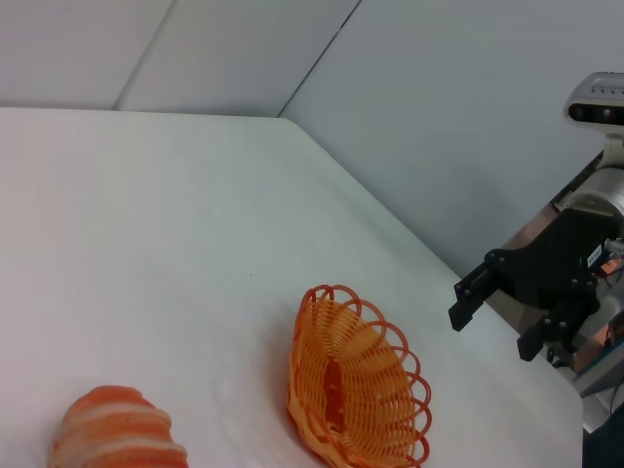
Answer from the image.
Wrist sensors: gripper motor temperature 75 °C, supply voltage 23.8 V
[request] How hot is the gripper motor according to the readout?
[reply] The gripper motor is at 75 °C.
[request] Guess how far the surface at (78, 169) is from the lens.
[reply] approximately 46.9 cm
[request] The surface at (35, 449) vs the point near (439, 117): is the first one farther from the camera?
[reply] no
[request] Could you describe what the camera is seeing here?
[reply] A white tabletop holds an orange woven basket with a looped rim and, near the bottom edge, a rounded orange object with paler stripes. On the right, a robot arm with a black gripper reaches over the table, and plain pale grey surfaces fill the background.
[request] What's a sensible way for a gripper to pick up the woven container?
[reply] Pinch its rim gently.
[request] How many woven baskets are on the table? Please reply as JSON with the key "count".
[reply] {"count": 1}
